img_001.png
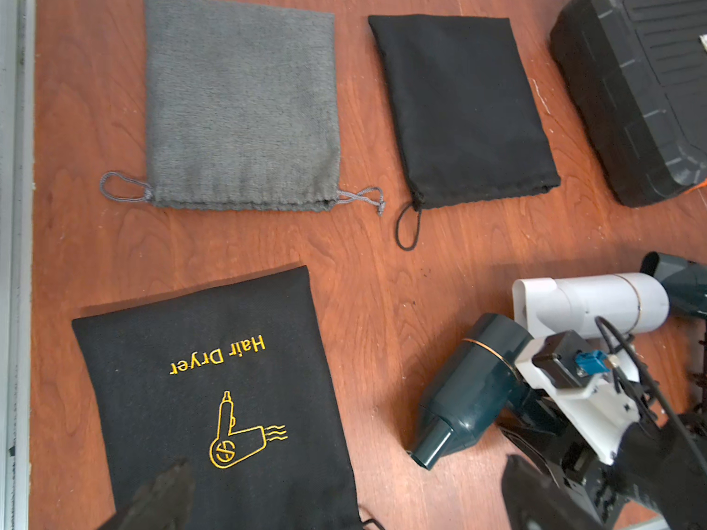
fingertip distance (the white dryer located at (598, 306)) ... 34.8cm
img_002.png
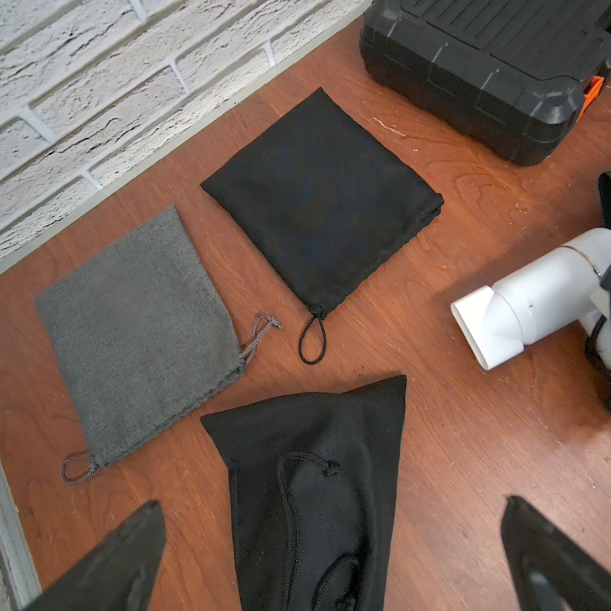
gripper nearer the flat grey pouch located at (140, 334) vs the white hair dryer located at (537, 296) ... The white hair dryer
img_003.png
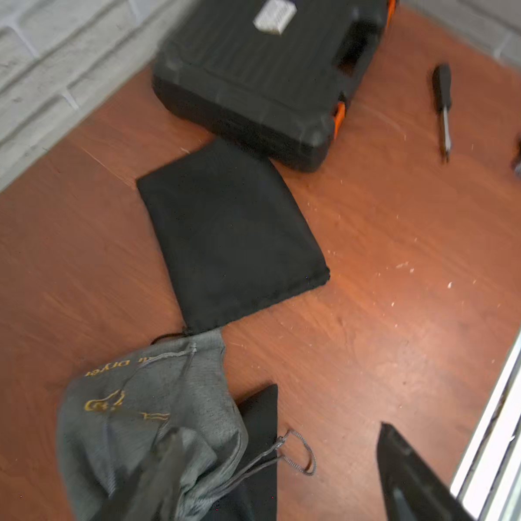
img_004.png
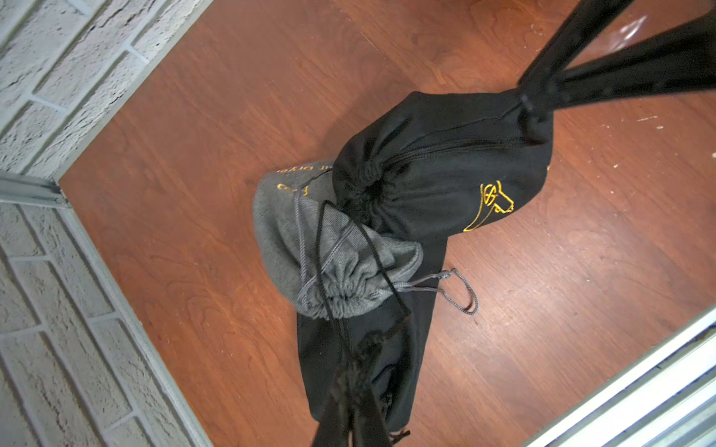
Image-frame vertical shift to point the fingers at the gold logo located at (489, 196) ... Up
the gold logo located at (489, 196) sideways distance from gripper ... 12.3cm right
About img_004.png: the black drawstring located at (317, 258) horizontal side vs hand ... Left
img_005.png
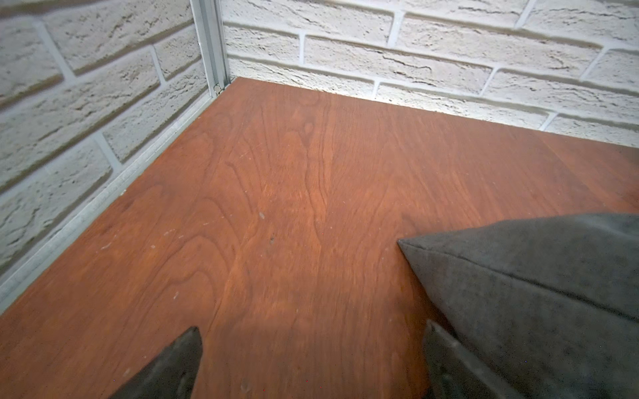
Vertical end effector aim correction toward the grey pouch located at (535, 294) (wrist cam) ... Up
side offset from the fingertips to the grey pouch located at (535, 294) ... 8.8cm right
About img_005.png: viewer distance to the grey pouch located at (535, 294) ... 8.9cm
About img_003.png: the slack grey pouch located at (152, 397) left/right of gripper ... Left
